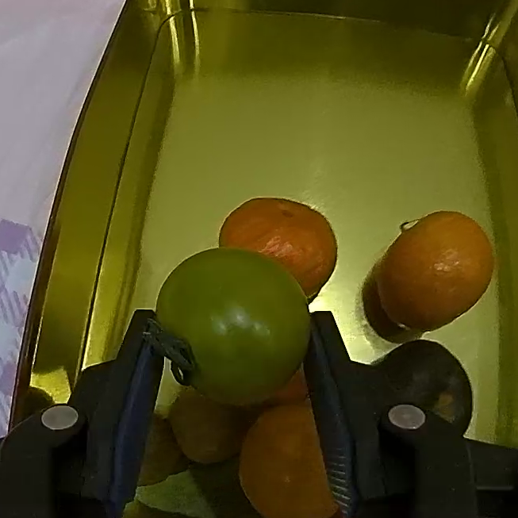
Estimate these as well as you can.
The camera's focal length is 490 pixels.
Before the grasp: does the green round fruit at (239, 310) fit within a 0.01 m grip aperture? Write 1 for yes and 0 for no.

0

